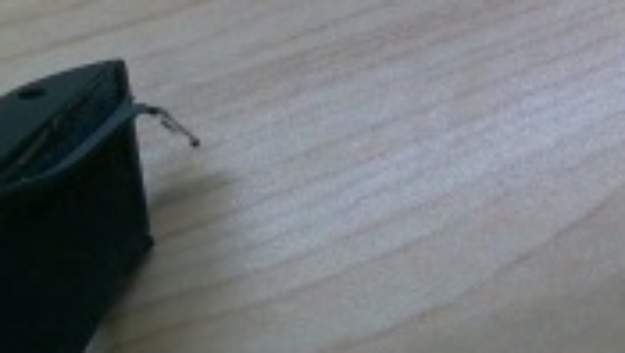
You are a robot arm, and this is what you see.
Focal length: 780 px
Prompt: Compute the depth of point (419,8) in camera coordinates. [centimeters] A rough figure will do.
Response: Approx. 14 centimeters

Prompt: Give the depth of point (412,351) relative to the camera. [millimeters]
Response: Approx. 122 millimeters

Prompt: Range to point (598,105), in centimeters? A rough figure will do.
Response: Approx. 13 centimeters

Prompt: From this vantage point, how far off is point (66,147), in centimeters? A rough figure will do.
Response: Approx. 9 centimeters

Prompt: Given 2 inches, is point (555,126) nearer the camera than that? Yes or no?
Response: No

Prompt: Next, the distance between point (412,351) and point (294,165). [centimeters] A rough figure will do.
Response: Approx. 4 centimeters

